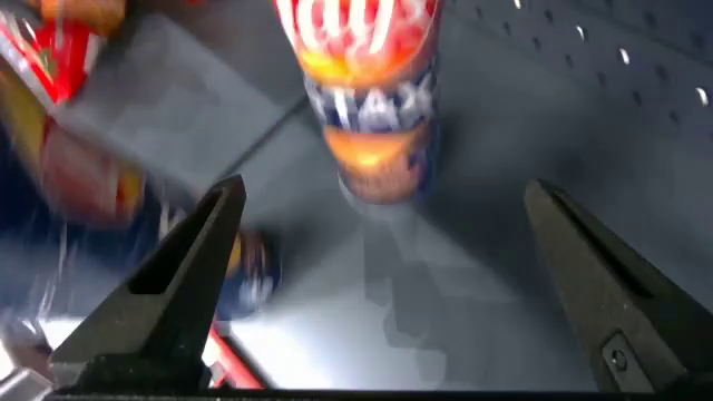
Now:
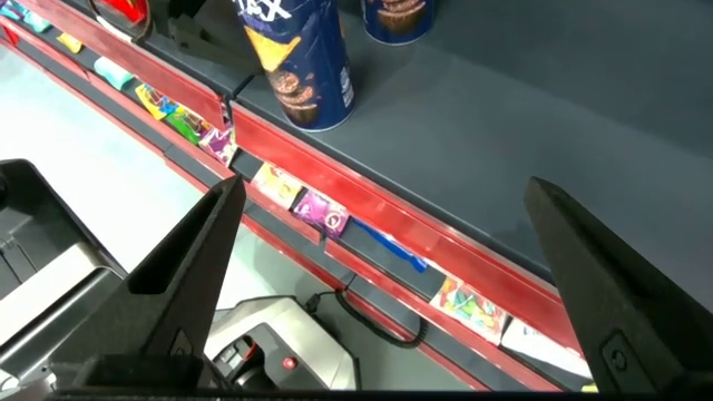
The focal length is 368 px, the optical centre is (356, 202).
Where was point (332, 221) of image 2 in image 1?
hidden
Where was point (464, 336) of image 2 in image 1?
out of view
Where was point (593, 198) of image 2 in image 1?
out of view
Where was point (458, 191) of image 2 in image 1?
out of view
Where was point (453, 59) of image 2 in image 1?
[448, 247]
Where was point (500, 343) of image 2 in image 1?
out of view
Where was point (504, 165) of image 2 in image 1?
out of view
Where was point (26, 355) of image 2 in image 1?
out of view
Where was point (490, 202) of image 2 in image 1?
out of view
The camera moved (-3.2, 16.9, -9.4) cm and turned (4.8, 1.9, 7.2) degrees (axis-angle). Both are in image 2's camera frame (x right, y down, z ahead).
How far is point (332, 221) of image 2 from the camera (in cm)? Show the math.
Same point in image 1: hidden, so can't triangulate
Estimated depth ≈ 71.5 cm
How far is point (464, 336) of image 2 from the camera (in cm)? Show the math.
Same point in image 1: out of view, so can't triangulate
Estimated depth ≈ 63.8 cm
